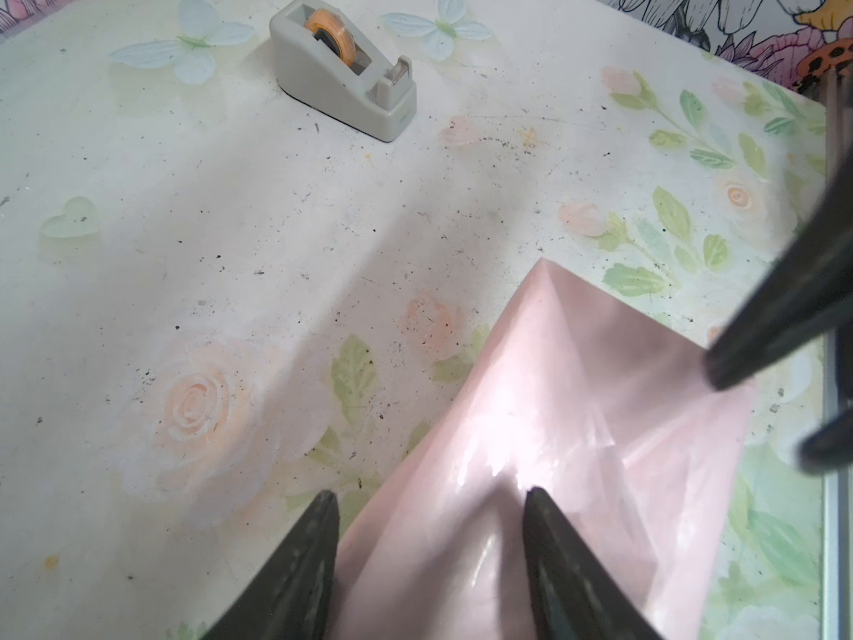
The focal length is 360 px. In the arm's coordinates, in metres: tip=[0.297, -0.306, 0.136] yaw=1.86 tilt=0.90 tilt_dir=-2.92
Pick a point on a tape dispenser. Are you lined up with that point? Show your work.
Tape dispenser: pixel (343, 67)
Going straight down, the gripper lands at: (429, 515)
Offset right in the image ≈ -0.061 m
Offset up in the image ≈ 0.285 m
Image right, in the arm's axes = (cos(yaw), sin(yaw)) = (cos(1.86), sin(1.86)) = (-0.285, 0.958)
Image up, in the arm's axes = (-sin(yaw), cos(yaw)) = (-0.958, -0.285)
Move = offset right × image right + offset up × image up = -0.061 × (-0.285, 0.958) + 0.285 × (-0.958, -0.285) = (-0.256, -0.140) m
New position = tip + move = (0.297, -0.306) + (-0.256, -0.140) = (0.041, -0.446) m
Distance to move = √((-0.256)² + (-0.140)²) = 0.292 m
Lined up (within 0.02 m)? 0.292 ≥ 0.02, so no
